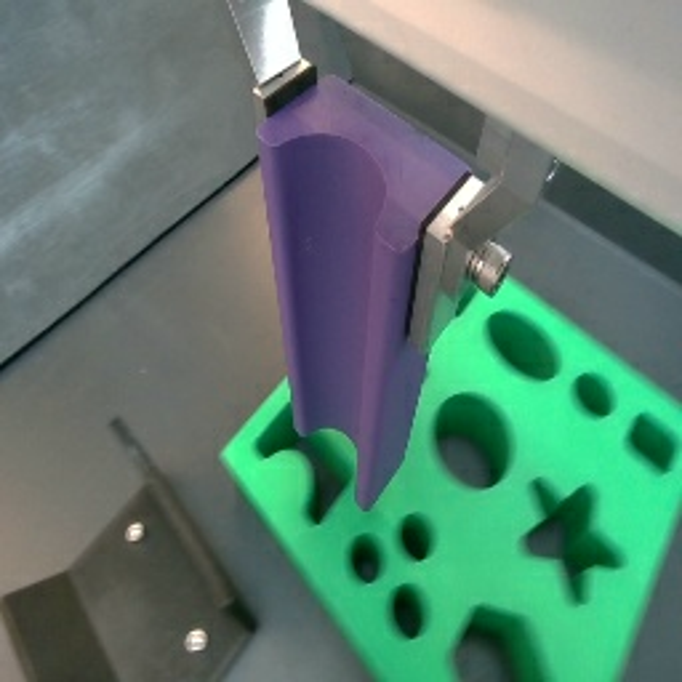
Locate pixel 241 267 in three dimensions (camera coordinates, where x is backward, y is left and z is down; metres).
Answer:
(-0.409, 0.091, -0.054)

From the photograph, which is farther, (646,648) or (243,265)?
(243,265)

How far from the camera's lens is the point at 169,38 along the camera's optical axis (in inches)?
17.18

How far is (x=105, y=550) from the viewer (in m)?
0.289

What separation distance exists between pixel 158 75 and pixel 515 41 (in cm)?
45.5

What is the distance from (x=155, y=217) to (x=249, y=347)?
0.160 meters

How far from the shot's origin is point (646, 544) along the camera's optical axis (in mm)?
235

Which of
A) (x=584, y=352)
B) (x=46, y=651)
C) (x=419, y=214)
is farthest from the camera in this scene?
(x=584, y=352)

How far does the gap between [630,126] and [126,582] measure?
1.050 feet

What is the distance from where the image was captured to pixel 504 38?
0.225ft

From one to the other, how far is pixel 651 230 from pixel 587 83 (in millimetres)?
398

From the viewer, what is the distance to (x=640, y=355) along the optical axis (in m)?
0.345

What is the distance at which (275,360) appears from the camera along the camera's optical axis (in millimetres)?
359

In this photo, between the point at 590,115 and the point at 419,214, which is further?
the point at 419,214

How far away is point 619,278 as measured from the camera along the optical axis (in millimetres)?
382

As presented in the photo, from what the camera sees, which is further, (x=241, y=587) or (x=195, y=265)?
(x=195, y=265)

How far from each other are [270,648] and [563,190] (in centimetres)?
40.7

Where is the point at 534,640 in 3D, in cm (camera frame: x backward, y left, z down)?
(-21.8, -10.7, 11.9)

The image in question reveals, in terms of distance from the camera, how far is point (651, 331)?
0.355 meters

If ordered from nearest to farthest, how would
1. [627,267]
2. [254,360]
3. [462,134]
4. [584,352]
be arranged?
[584,352]
[254,360]
[627,267]
[462,134]

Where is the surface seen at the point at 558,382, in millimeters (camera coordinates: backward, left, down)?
(-283, -154, 21)

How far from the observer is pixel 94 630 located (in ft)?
0.871

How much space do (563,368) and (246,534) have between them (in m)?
0.240
